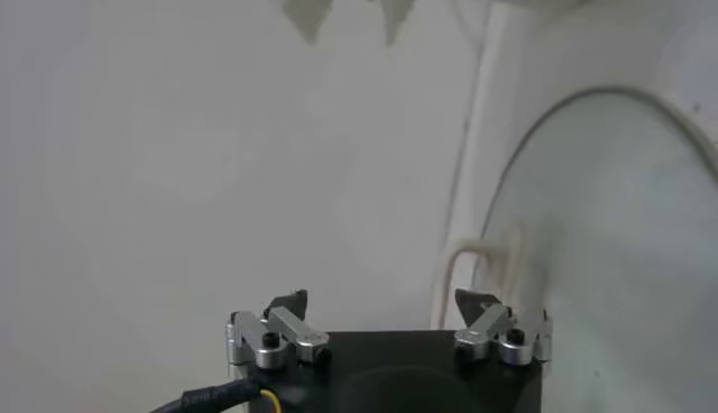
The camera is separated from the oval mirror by 19.7 centimeters.
